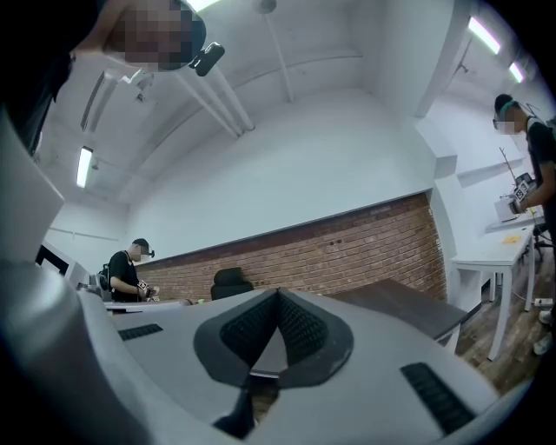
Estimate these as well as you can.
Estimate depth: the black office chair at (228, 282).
45.0 inches.
